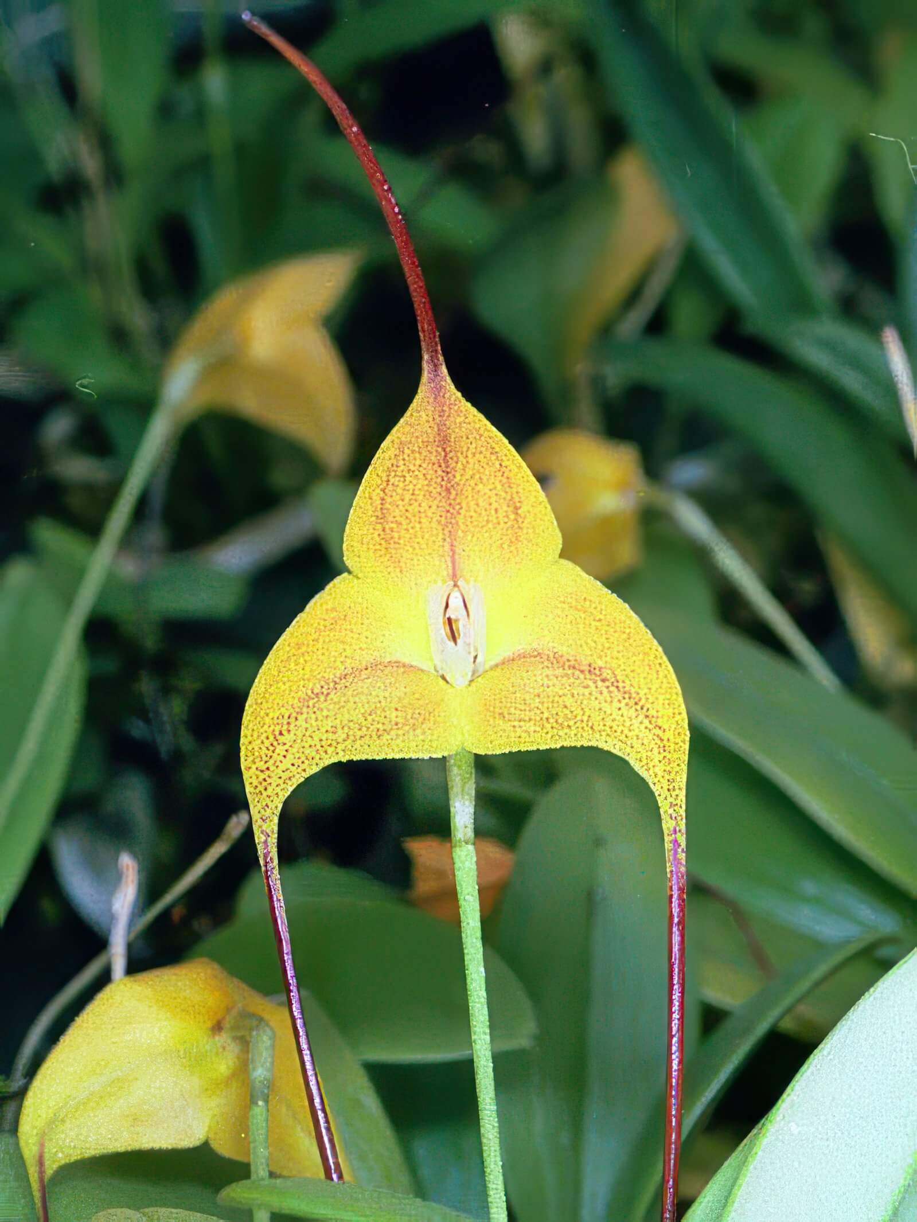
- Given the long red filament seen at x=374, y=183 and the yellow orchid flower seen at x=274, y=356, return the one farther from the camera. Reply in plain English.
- The yellow orchid flower, I'd say.
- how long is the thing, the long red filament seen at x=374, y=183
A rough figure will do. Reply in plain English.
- Somewhere around 3 centimeters.
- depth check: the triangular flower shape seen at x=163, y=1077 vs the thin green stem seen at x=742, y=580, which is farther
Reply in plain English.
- Looks like the thin green stem.
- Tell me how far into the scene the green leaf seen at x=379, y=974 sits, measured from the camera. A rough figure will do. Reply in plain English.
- Close to 13 centimeters.
